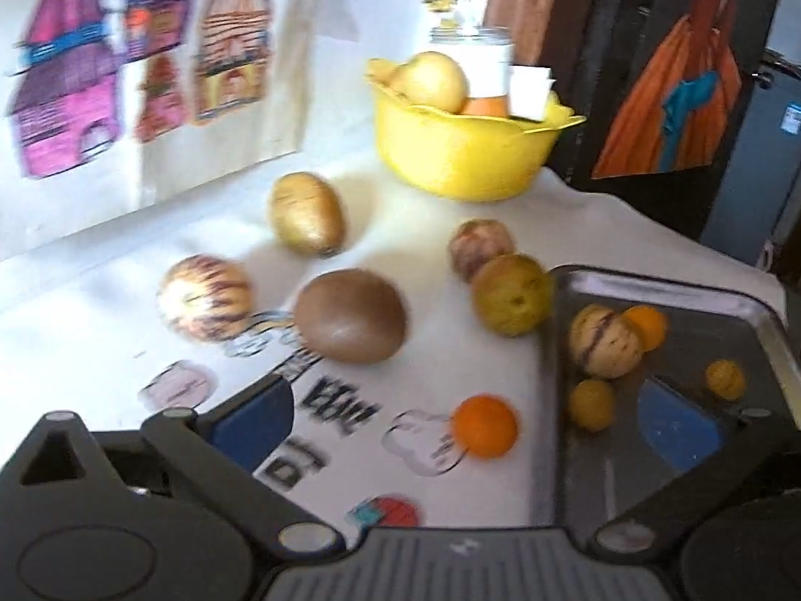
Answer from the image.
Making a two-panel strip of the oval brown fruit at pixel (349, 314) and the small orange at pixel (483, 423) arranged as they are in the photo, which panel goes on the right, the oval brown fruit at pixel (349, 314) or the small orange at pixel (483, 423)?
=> the small orange
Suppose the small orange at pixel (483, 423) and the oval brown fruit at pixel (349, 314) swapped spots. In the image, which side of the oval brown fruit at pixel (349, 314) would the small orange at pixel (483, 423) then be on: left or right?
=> left
